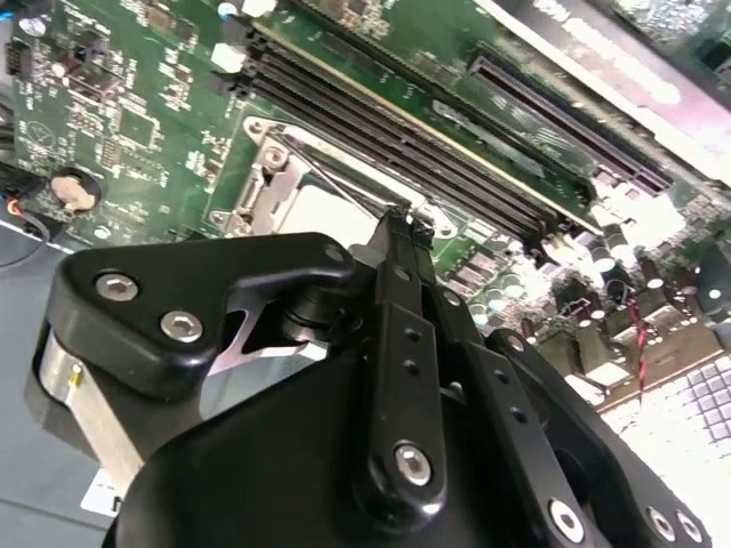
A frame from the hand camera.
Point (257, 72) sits 165 mm from the camera.
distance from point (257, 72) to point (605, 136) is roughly 129 mm
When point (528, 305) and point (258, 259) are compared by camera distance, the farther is point (528, 305).
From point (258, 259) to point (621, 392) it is 204 mm.
